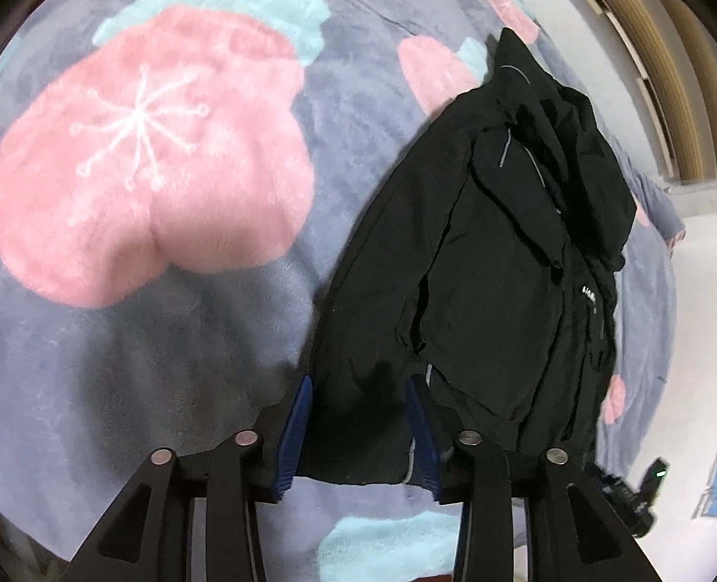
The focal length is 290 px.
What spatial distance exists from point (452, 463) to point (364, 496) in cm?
10.2

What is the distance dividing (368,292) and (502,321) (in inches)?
4.89

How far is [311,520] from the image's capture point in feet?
0.400

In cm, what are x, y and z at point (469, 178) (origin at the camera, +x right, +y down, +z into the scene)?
(8.2, -8.5, 19.9)

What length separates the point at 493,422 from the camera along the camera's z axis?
20.2 centimetres

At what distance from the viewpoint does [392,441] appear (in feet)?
0.426

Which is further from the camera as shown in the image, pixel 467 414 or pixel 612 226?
pixel 612 226

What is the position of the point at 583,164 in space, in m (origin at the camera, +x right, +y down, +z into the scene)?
(0.275, -0.159, 0.260)

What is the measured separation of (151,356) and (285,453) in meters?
0.075

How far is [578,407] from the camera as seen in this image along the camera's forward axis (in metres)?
0.269

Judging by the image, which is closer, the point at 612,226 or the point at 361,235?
the point at 361,235

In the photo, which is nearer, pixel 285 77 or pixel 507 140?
pixel 285 77

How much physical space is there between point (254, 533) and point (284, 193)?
0.140 m

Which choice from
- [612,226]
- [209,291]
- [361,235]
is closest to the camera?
[209,291]

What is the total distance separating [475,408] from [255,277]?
17.1 cm

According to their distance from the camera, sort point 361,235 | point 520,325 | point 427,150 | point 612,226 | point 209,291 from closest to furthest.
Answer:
point 209,291 → point 361,235 → point 427,150 → point 520,325 → point 612,226

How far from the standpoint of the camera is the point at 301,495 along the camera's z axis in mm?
123

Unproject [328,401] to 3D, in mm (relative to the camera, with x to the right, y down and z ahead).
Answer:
(-13, 48, 122)

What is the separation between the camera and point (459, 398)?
182 mm

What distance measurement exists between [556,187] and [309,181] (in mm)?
315

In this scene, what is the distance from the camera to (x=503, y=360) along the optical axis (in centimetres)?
20.2

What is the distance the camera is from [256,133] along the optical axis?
0.136m

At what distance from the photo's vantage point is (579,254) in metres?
0.326
